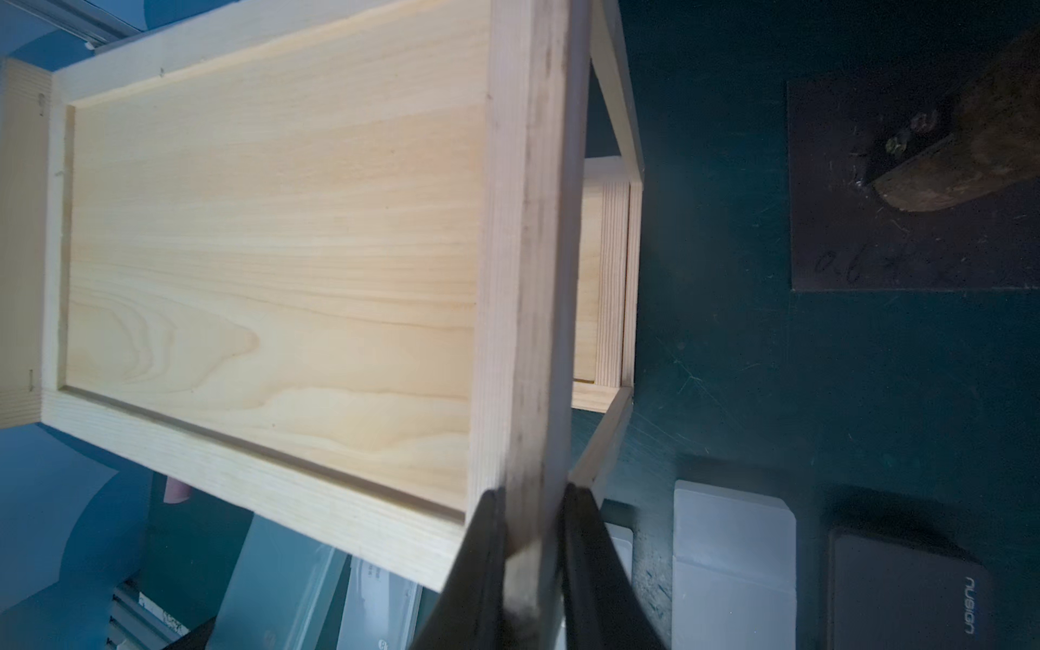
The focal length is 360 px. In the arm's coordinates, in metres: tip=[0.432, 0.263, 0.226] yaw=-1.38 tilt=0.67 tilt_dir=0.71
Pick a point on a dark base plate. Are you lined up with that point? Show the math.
Dark base plate: at (861, 245)
Where the gripper would land if it went straight down: (520, 520)
Gap right in the picture ≈ 0.160 m
Gap up in the picture ≈ 0.111 m
Picture right, in the arm's axes = (cos(yaw), sin(yaw)) = (cos(-1.38), sin(-1.38)) = (0.190, -0.982)
Picture up, in the arm's axes = (-sin(yaw), cos(yaw)) = (0.982, 0.190)
Move = gap right × picture right + gap up × picture up = 0.160 × (0.190, -0.982) + 0.111 × (0.982, 0.190) = (0.139, -0.136) m
New position = tip + move = (0.432, 0.263) + (0.139, -0.136) = (0.571, 0.127) m
Length of the move = √(0.139² + (-0.136)²) = 0.194 m
Lined up (within 0.02 m)? 0.194 ≥ 0.02, so no
